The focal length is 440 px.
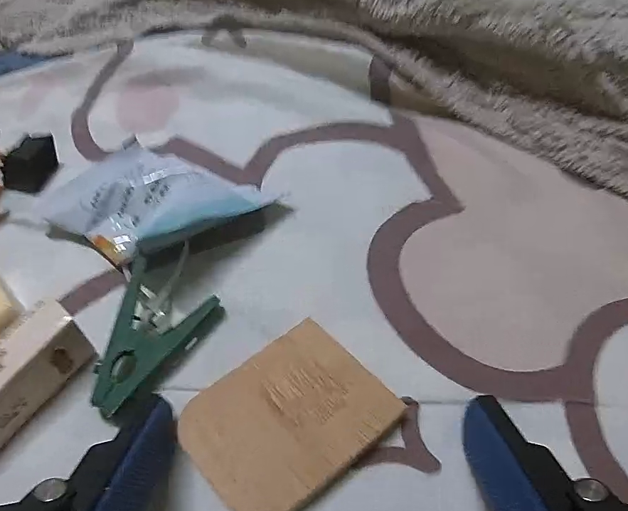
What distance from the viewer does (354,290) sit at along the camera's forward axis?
0.486ft

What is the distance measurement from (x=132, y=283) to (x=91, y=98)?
0.584ft

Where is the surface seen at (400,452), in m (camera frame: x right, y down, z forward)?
(0.023, 0.052, 0.108)

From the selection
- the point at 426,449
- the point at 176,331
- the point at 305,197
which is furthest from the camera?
the point at 305,197

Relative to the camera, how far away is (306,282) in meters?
0.15

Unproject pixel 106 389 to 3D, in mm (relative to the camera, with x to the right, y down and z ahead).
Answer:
(-61, 39, 115)

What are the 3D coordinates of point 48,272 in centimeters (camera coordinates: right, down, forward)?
(-10.9, 0.6, 15.8)

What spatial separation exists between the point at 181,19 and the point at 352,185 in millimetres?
196

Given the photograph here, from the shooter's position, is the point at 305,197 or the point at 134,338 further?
the point at 305,197

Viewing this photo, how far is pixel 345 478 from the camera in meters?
0.10

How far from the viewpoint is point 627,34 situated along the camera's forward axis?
160 millimetres

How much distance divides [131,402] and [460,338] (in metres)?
0.10

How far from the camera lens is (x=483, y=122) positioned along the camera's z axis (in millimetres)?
209

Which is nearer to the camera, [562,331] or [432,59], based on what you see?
[562,331]

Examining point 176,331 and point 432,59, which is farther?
point 432,59

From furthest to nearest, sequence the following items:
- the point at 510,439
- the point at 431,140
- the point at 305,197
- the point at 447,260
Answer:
1. the point at 431,140
2. the point at 305,197
3. the point at 447,260
4. the point at 510,439

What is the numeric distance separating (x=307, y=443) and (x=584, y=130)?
0.647 ft

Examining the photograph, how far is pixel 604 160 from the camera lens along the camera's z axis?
18.0cm

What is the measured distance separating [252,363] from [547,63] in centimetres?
19.4

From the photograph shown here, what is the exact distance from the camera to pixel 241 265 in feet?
0.52

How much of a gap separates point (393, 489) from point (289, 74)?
0.690 ft

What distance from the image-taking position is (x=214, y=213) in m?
0.15

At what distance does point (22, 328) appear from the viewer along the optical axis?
0.375 ft
